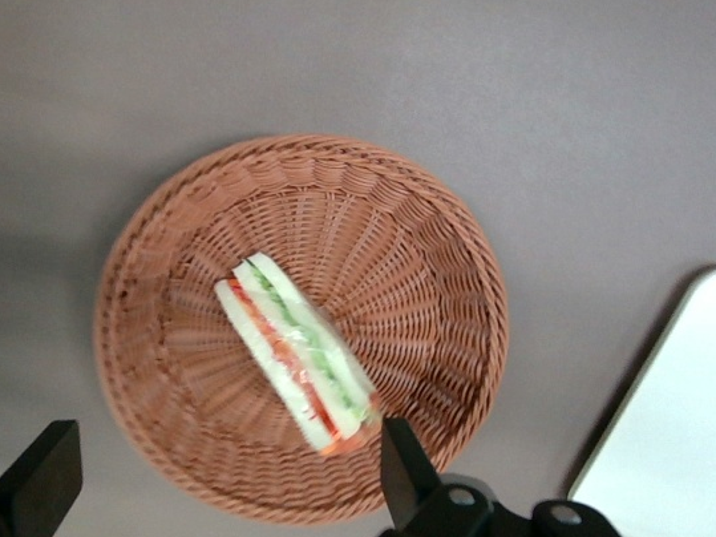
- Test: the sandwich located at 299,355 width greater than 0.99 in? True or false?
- True.
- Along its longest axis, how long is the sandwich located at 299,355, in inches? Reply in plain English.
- 6.0 in, roughly.
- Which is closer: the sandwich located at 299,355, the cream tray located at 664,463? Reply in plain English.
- The sandwich is closest.
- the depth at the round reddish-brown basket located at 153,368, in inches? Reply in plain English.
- I'd estimate 15.6 in.
